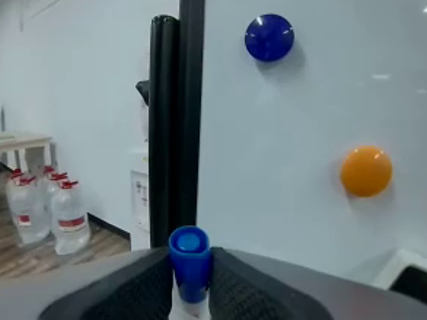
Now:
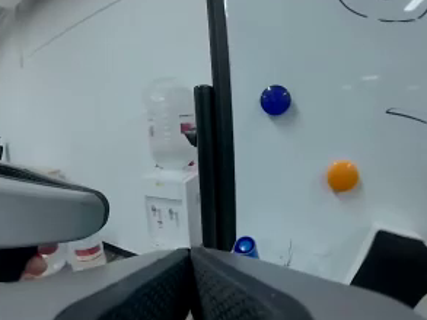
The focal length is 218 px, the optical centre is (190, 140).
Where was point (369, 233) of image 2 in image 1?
[390, 264]
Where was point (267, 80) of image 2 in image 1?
[258, 10]
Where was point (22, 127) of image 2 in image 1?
[19, 92]
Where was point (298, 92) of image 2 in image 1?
[305, 33]
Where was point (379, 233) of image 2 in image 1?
[408, 269]
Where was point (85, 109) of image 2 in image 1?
[80, 77]
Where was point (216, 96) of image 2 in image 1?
[182, 33]
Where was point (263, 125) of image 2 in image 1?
[246, 77]
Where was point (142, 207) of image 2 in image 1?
[127, 182]
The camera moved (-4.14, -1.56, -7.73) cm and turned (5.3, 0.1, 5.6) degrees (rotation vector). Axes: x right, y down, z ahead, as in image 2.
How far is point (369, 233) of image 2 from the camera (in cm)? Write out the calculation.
In image 1: (390, 264)
Lens distortion: too large to triangulate
Depth by eye: about 17.3 cm
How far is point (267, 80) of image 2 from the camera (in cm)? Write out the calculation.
In image 1: (258, 10)
Lens distortion: too large to triangulate
Depth by eye: about 21.2 cm
